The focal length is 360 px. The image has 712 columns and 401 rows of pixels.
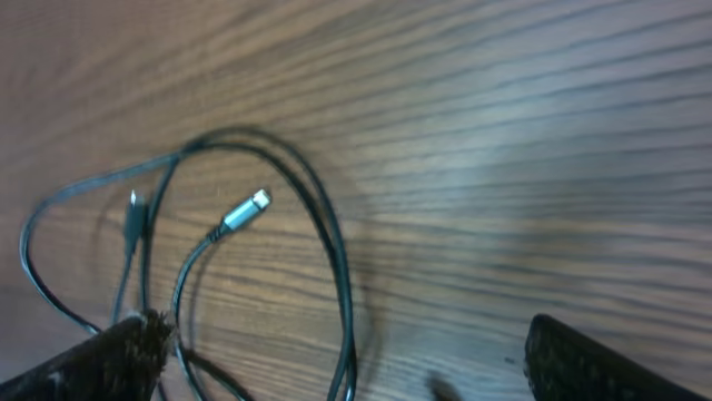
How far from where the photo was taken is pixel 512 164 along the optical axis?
154mm

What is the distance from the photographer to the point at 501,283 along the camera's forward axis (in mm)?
158

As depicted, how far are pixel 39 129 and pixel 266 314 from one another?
263 millimetres

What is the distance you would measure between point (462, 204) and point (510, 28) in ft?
0.255

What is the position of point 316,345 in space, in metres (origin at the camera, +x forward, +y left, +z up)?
(0.198, 0.020, -0.081)

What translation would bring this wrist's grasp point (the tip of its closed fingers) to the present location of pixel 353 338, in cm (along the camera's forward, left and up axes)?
(9.3, -0.1, -3.8)

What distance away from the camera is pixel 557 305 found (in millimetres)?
149

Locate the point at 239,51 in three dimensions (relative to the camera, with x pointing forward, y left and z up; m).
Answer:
(0.211, 0.066, 0.086)

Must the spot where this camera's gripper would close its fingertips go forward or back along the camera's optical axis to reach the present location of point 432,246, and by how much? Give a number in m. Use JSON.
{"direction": "forward", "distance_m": 0.075}

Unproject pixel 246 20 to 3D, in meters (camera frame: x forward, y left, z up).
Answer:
(0.208, 0.061, 0.103)

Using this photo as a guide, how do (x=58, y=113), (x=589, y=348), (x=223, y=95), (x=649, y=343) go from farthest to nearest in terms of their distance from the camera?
1. (x=58, y=113)
2. (x=223, y=95)
3. (x=649, y=343)
4. (x=589, y=348)

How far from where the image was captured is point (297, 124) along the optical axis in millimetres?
197

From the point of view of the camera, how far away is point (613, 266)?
0.141m

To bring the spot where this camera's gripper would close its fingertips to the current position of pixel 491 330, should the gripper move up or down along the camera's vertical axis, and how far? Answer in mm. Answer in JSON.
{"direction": "down", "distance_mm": 24}

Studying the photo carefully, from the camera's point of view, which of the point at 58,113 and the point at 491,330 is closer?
the point at 491,330

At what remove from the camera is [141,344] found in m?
0.079

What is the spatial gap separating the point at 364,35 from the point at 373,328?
14.7 cm

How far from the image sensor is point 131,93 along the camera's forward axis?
252 millimetres

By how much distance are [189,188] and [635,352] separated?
0.244 meters

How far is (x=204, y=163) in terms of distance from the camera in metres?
0.226

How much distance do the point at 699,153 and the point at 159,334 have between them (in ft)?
0.601

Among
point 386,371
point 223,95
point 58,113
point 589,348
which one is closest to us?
point 589,348

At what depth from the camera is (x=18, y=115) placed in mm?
313

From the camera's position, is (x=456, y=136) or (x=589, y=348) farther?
(x=456, y=136)

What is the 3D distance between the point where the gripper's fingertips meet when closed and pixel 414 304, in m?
0.087

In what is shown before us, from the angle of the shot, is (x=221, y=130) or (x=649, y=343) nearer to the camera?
(x=649, y=343)

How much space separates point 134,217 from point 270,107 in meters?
0.133
